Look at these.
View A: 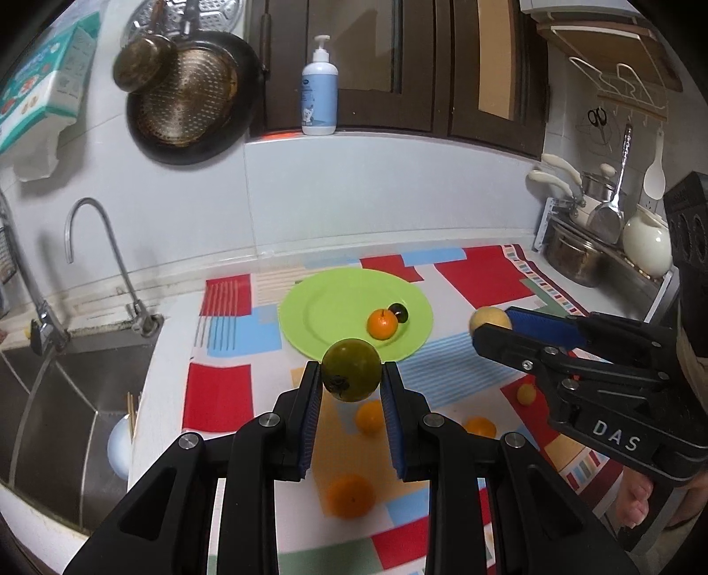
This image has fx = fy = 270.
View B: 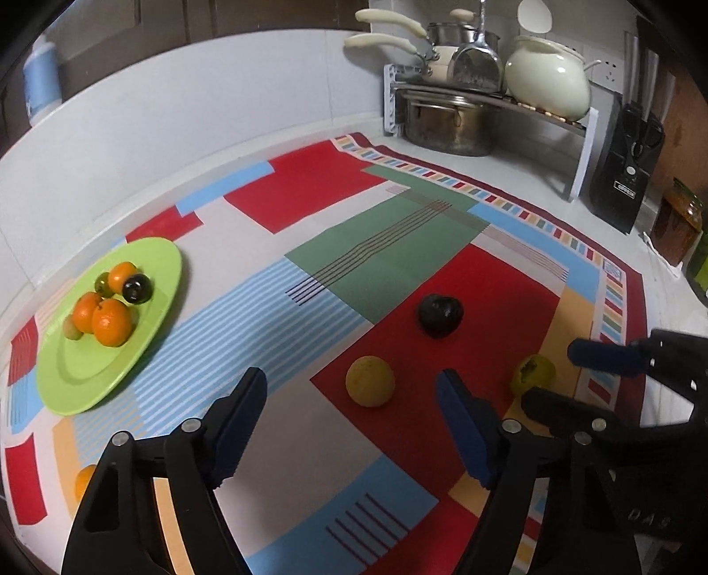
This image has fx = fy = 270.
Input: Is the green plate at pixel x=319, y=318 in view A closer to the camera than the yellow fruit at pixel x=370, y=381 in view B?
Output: No.
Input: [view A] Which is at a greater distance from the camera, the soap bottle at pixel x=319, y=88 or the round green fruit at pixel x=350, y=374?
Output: soap bottle
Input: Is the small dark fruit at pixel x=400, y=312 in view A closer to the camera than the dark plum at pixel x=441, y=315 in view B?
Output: No.
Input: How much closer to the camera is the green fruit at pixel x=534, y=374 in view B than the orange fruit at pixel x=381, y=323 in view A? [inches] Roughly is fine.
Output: 9
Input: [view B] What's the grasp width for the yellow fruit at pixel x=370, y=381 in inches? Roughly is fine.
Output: 1
